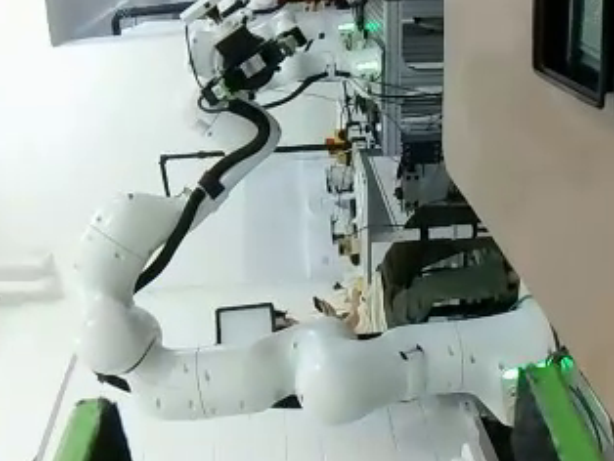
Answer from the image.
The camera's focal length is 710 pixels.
Prompt: Give the depth of the spot at (x=204, y=405) relative to the camera. No need to be exact. Answer in a sentence.
Response: The depth of the spot at (x=204, y=405) is 41 inches.

Prompt: Give the depth of the spot at (x=4, y=307) relative to the camera. No need to be exact. Answer in a sentence.
Response: The depth of the spot at (x=4, y=307) is 182 inches.

Prompt: Give the depth of the spot at (x=519, y=83) relative to the camera. No need to be exact. Answer in a sentence.
Response: The depth of the spot at (x=519, y=83) is 28 inches.

Prompt: Give the depth of the spot at (x=32, y=41) relative to the camera. No need to be exact. Answer in a sentence.
Response: The depth of the spot at (x=32, y=41) is 161 inches.

Prompt: Give the depth of the spot at (x=589, y=73) relative to the camera. No need to be exact. Answer in a sentence.
Response: The depth of the spot at (x=589, y=73) is 21 inches.

Prompt: Give the depth of the spot at (x=73, y=4) relative to the camera. No need to be exact. Answer in a sentence.
Response: The depth of the spot at (x=73, y=4) is 176 inches.

Prompt: What's the camera depth reading for the spot at (x=571, y=139)? No need to be exact. Answer in a sentence.
Response: The depth of the spot at (x=571, y=139) is 23 inches.

